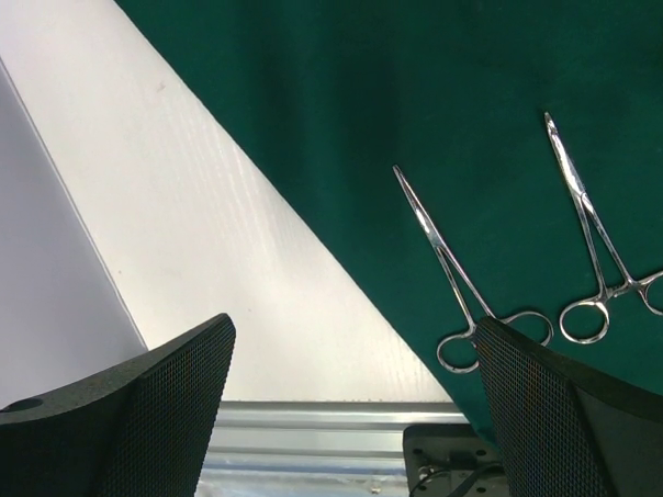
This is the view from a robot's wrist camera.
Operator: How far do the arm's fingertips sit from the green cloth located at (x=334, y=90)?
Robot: About 0.10 m straight-line.
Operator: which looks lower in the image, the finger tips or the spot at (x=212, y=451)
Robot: In the image, the spot at (x=212, y=451) appears lower than the finger tips.
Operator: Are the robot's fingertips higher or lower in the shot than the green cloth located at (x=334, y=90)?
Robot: The robot's fingertips are lower in the shot.
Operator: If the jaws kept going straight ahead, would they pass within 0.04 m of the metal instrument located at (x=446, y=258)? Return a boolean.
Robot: False
